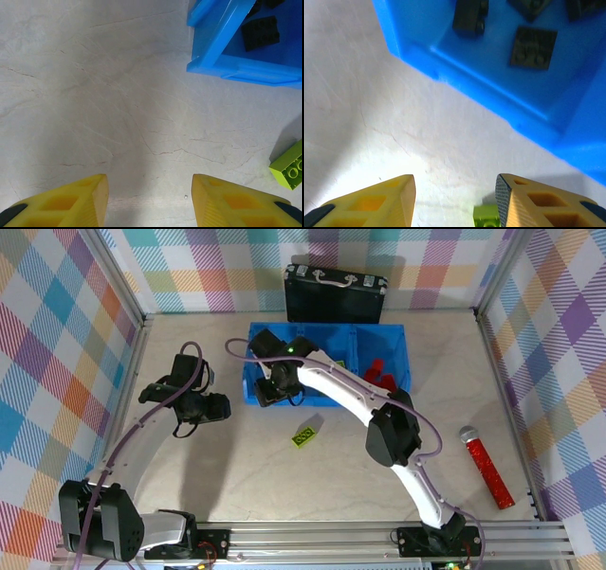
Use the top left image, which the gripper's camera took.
### Robot, is the lime-green brick at (288, 166) under 4 inches from your finger tips? Answer yes or no.
no

